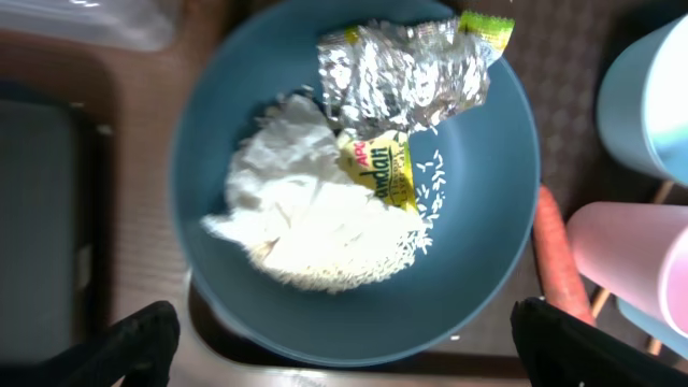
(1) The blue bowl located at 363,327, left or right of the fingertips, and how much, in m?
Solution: 0.011 m right
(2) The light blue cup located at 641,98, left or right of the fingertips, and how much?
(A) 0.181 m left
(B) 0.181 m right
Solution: (B)
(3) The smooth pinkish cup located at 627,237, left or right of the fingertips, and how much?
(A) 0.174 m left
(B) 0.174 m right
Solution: (B)
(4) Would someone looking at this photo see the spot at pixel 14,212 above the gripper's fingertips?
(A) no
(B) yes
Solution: (B)
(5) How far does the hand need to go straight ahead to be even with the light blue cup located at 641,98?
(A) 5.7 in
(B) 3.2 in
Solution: (A)
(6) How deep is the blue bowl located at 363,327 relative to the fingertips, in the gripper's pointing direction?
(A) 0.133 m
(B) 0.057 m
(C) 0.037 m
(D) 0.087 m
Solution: (D)
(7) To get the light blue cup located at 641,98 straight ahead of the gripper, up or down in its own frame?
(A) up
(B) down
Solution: (A)
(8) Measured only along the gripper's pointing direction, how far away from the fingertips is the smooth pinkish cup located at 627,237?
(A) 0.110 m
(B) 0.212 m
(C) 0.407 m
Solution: (A)
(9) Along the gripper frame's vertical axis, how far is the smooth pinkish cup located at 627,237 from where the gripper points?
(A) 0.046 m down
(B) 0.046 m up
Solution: (A)
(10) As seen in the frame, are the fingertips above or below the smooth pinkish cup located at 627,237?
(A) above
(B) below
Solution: (B)
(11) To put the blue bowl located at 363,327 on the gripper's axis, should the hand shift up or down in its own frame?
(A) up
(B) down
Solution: (B)
